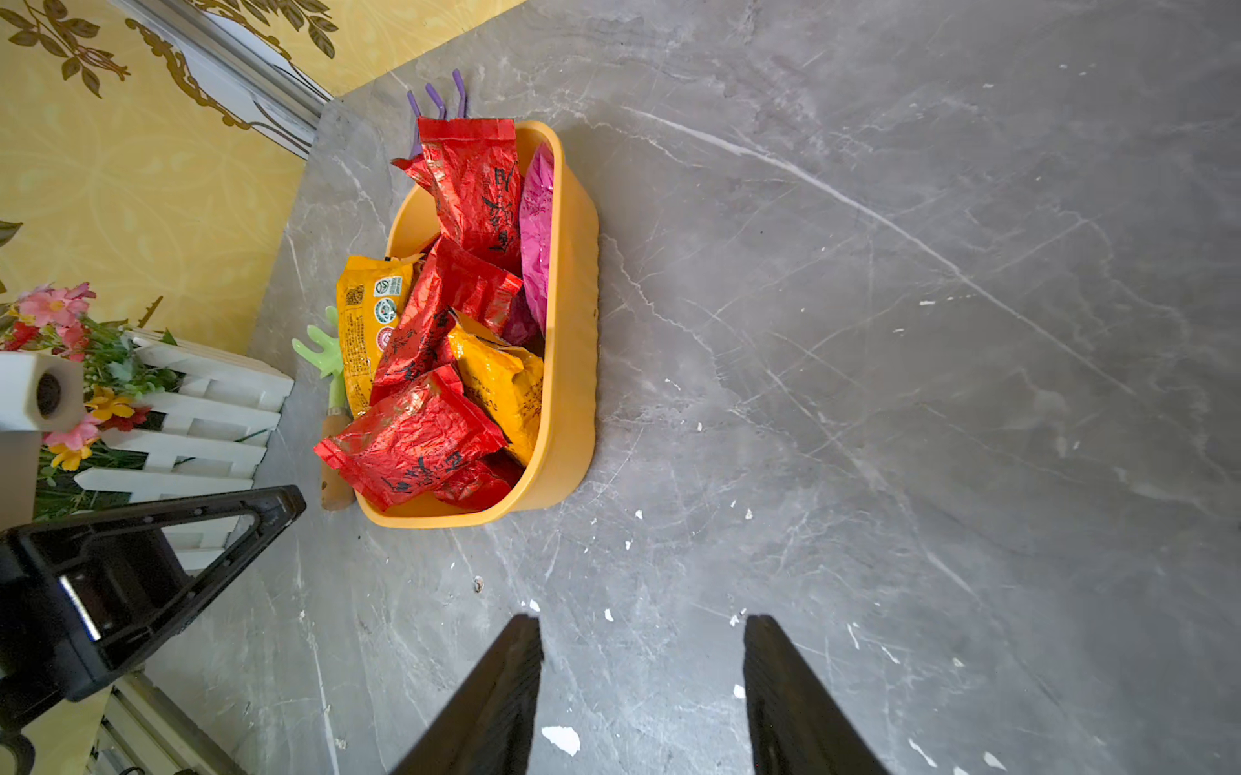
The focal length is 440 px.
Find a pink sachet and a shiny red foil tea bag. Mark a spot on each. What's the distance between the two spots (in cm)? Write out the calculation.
Pink sachet: pixel (536, 192), depth ≈ 28.8 cm
Shiny red foil tea bag: pixel (463, 283), depth ≈ 25.4 cm
Offset across the image ≈ 7.3 cm
Depth offset = 28.8 - 25.4 = 3.4 cm
Distance = √(offset across the image² + depth offset²) = √(7.3² + 3.4²) = 8.1 cm
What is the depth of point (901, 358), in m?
0.214
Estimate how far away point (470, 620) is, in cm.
29.3
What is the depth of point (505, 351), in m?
0.218
